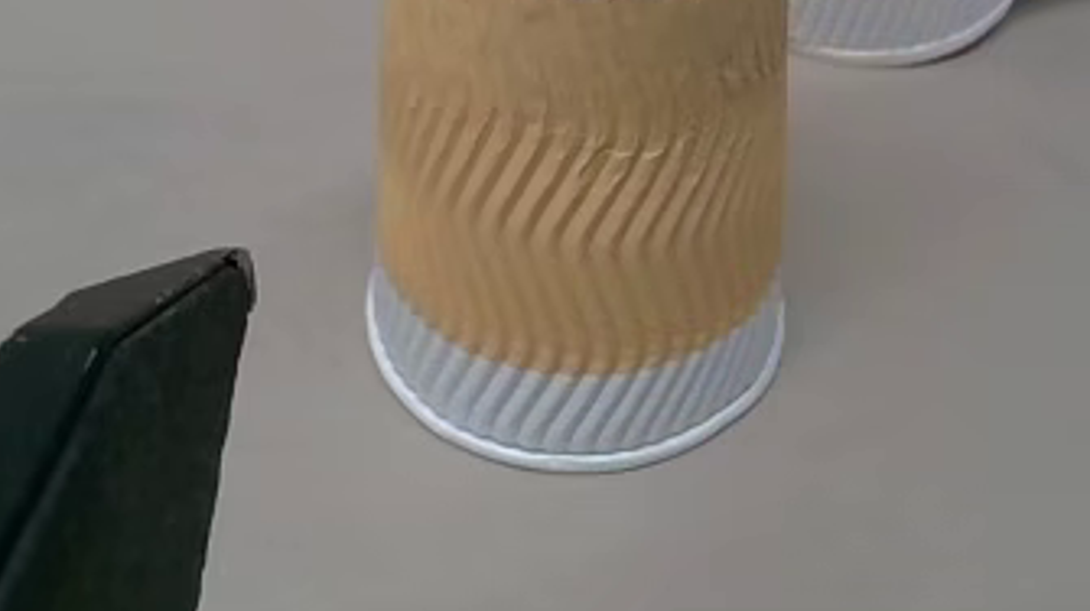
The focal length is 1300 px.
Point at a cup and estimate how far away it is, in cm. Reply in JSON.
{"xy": [584, 115], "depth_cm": 17.3}
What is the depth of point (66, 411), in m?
0.07
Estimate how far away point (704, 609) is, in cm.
17.6
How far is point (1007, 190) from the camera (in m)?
0.25
